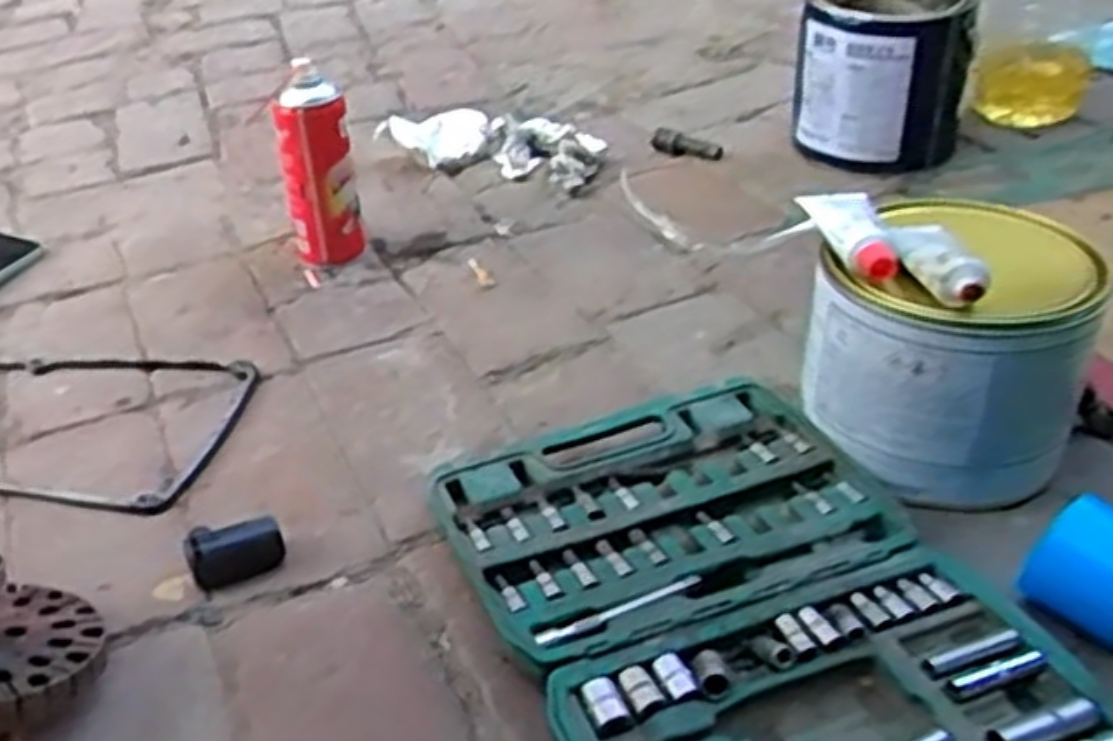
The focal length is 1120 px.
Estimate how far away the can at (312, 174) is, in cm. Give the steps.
Endpoints: (303, 56), (333, 265)
Real size ≈ 19.0 cm
Apparent size = sqrt((333 - 303)^2 + (265 - 56)^2) = 211 px
Distance = focal length * real size / apparent size = 1120 * 19.0 / 211 = 100.9 cm
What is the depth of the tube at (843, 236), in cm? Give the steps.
Endpoints: (817, 194), (884, 281)
Real size ≈ 6.8 cm
Apparent size = sqrt((884 - 817)^2 + (281 - 194)^2) = 110 px
Distance = focal length * real size / apparent size = 1120 * 6.8 / 110 = 69.2 cm
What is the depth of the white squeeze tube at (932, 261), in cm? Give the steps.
Endpoints: (892, 227), (971, 305)
Real size ≈ 6.4 cm
Apparent size = sqrt((971 - 892)^2 + (305 - 227)^2) = 111 px
Distance = focal length * real size / apparent size = 1120 * 6.4 / 111 = 64.6 cm
